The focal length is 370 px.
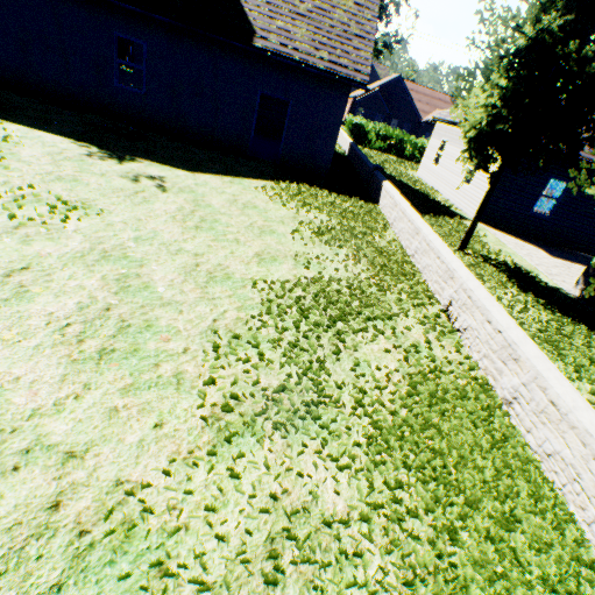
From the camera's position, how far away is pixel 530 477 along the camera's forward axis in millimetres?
3697

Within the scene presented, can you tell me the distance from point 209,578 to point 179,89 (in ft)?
50.4

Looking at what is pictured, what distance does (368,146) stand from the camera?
33266mm

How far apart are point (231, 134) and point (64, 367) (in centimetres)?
1306

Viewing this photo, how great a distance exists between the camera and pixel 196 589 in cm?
225

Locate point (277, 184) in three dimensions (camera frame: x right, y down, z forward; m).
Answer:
(-0.57, -3.52, 12.08)

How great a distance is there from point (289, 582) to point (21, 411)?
2.49 meters

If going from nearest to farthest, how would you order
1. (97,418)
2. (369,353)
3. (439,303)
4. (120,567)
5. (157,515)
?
(120,567) < (157,515) < (97,418) < (369,353) < (439,303)

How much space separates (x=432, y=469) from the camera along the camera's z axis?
3.51 metres

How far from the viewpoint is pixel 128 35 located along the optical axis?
13.4 metres

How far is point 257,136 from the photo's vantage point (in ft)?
65.8

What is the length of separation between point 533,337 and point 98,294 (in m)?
7.34

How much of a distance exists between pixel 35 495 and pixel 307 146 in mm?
14424

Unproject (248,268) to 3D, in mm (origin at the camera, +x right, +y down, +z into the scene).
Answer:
(-806, -474, 6439)

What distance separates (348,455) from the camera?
3.42 meters

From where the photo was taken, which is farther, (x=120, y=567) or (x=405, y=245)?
(x=405, y=245)

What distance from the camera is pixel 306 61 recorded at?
13.4 meters

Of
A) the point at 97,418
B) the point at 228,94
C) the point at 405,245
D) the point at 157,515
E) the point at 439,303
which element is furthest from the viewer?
the point at 228,94

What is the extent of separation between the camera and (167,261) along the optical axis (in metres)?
5.93

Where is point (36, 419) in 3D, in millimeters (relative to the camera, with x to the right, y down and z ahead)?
(-2086, 994, 3079)

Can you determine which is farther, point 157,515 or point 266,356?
point 266,356

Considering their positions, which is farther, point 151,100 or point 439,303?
point 151,100

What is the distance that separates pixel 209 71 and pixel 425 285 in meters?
11.4
